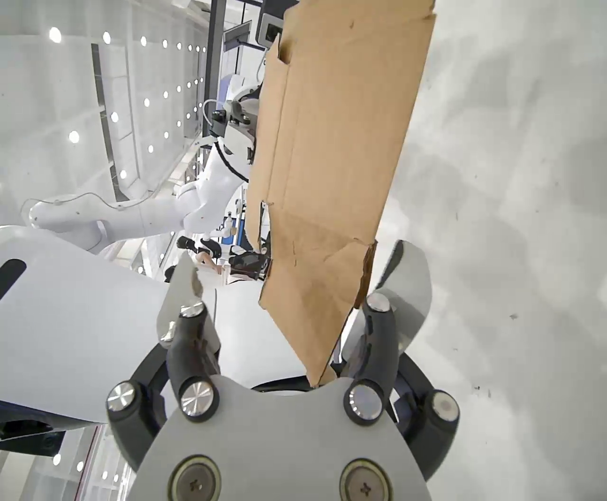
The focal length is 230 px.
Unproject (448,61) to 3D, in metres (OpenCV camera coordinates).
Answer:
(0.151, -0.170, 0.188)

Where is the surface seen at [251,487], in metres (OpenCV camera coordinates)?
(-0.007, 0.050, 0.045)

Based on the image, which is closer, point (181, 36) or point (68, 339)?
point (68, 339)

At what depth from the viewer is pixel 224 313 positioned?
358 mm

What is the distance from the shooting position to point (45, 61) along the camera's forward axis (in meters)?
2.567

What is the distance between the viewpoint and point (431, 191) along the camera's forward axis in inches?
7.84

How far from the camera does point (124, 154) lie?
14.088 ft

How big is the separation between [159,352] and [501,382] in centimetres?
18.7

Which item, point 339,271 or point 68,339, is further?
point 68,339

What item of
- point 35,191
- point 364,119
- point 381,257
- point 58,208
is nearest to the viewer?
point 364,119

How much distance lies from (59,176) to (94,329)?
4405 mm

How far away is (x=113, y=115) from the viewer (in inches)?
149.81

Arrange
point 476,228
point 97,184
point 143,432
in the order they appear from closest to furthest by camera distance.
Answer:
point 143,432 < point 476,228 < point 97,184

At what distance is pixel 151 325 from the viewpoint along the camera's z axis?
34.1cm

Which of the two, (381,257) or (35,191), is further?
(35,191)

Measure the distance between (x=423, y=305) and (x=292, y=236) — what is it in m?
0.088

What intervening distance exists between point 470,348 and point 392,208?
15.5 cm

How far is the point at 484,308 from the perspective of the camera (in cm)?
14.1

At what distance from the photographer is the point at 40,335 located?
25.3 cm

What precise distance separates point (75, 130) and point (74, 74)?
0.776 meters

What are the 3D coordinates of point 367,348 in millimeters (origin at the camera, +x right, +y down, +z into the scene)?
(25, 32, 69)

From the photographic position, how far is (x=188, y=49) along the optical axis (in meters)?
4.909

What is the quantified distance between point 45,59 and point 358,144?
452.9 cm
